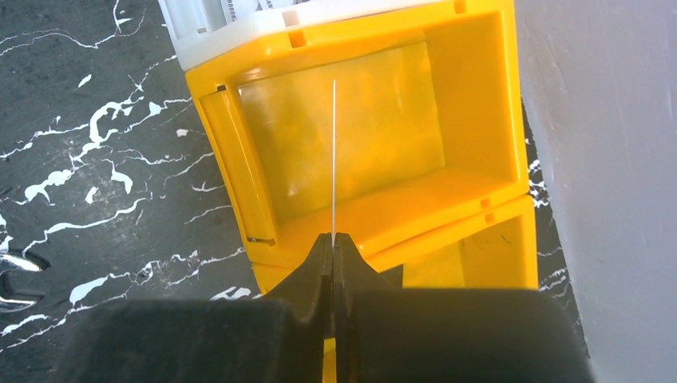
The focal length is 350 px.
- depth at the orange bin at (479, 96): 22.1 centimetres
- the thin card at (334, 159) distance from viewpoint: 25.2 centimetres
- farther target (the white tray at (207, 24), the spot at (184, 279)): the spot at (184, 279)
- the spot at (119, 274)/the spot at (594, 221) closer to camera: the spot at (119, 274)
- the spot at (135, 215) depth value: 22.6 centimetres
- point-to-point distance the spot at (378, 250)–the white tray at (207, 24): 15.1 centimetres
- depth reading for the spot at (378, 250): 19.4 centimetres
